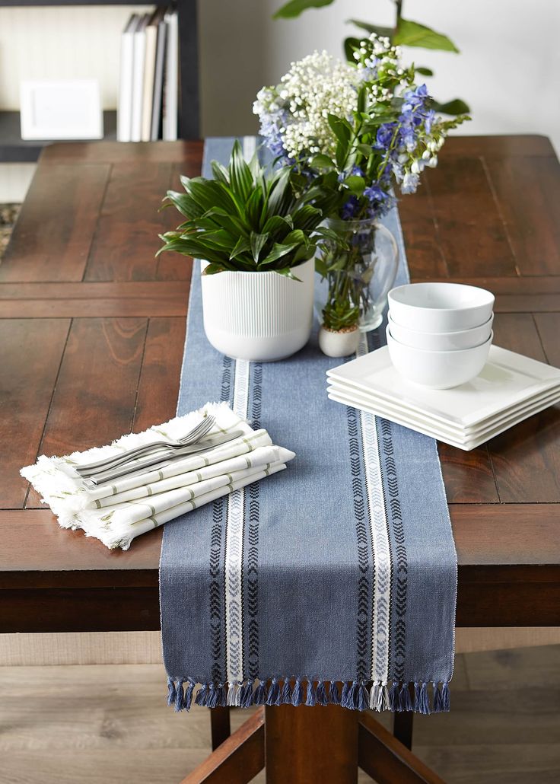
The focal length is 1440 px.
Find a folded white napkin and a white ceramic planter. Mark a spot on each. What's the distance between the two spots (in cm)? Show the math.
Folded white napkin: pixel (157, 482), depth ≈ 178.6 cm
White ceramic planter: pixel (259, 312), depth ≈ 201.8 cm
Gap in the image plane ≈ 25.6 cm
Depth gap = 201.8 - 178.6 = 23.2 cm
Straight-line distance = √(gap in the image plane² + depth gap²) = √(25.6² + 23.2²) = 34.5 cm
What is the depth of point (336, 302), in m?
2.09
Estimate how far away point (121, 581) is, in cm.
169.7
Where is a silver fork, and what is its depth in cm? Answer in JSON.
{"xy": [148, 448], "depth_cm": 182.7}
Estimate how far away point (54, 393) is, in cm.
202.0
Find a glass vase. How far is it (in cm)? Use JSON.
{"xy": [361, 267], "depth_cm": 209.6}
